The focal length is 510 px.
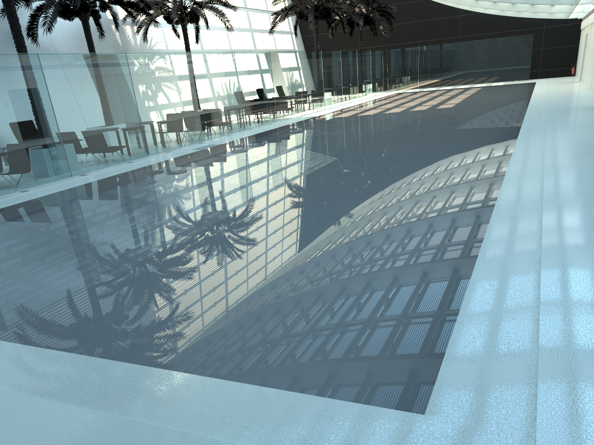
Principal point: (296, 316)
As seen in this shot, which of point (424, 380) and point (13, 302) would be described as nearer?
point (424, 380)

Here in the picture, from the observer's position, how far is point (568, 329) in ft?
11.3

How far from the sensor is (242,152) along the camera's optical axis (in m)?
13.7

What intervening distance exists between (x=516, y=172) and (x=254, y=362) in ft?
21.7

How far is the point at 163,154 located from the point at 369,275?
1154 cm

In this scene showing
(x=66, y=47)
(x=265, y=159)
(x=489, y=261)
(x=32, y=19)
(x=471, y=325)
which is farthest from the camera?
(x=66, y=47)

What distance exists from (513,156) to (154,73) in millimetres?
10178

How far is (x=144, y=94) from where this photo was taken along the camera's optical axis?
1406 cm

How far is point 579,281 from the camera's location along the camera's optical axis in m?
4.12

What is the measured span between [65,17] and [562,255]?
18400 mm

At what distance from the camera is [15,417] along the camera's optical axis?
3084mm

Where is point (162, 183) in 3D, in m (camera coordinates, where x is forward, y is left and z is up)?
(10.41, 2.78, 2.74)

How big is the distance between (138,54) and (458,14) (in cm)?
2800

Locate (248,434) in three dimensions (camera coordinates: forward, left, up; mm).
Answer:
(2767, 265, -648)

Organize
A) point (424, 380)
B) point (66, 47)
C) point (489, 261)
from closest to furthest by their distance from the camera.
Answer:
point (424, 380) < point (489, 261) < point (66, 47)

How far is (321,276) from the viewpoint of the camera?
487cm

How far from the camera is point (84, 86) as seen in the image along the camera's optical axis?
12200mm

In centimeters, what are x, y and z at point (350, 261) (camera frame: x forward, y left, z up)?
(517, -55, 56)

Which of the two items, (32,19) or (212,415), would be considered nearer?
(212,415)

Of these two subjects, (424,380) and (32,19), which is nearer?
(424,380)

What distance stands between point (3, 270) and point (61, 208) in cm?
336

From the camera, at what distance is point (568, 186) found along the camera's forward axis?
22.8ft

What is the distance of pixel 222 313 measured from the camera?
4298mm
